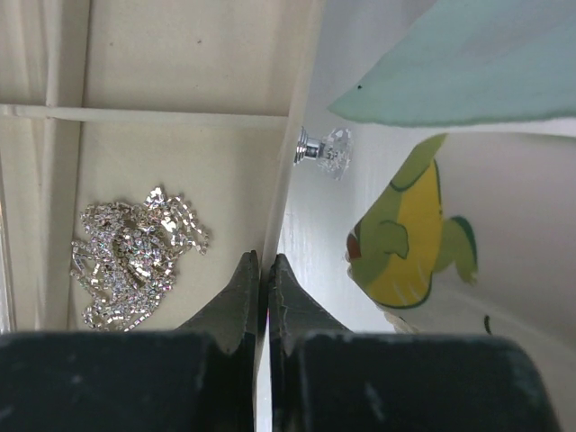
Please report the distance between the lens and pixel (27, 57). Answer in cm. approximately 13.5 centimeters
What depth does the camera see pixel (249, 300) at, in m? approximately 0.097 meters
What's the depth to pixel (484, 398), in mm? approximately 32 millimeters
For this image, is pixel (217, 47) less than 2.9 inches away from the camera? no
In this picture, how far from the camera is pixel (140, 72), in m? approximately 0.137 meters
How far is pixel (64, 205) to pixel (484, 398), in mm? approximately 151 millimeters
